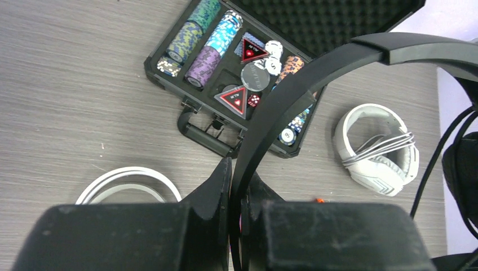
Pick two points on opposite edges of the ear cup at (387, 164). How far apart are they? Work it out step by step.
Real size ≈ 7.8 cm
Opposite edges: (374, 157), (405, 175)
Size in the image = √((405 − 374)² + (175 − 157)²) = 36 px
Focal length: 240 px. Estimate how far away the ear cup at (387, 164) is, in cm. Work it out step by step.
Depth = focal length × real size ÷ size in the image = 240 × 7.8 ÷ 36 = 52.0 cm
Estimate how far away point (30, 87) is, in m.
0.41
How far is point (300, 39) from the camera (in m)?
0.51
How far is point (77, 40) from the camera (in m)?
0.44
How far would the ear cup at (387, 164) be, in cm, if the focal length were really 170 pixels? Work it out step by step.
Depth = focal length × real size ÷ size in the image = 170 × 7.8 ÷ 36 = 36.8 cm
